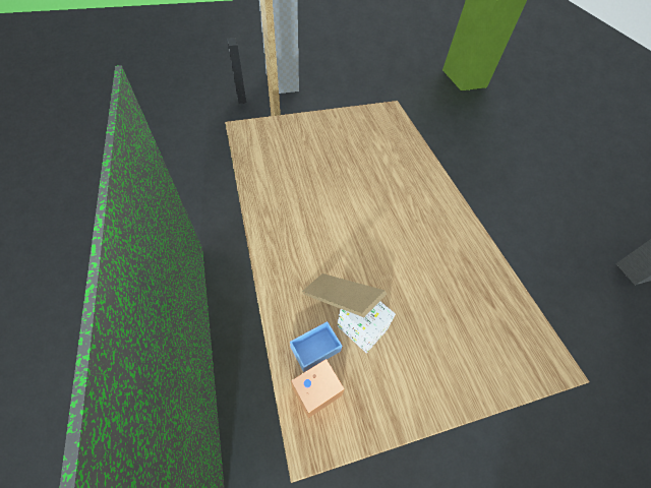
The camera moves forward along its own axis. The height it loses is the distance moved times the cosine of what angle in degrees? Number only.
35

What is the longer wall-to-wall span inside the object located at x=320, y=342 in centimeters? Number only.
10.0

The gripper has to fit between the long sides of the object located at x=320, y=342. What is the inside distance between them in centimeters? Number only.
6.5

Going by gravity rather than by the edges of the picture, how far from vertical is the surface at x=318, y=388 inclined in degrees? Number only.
90

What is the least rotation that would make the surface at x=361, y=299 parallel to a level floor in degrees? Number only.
40

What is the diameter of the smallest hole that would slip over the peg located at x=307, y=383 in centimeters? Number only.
1.7

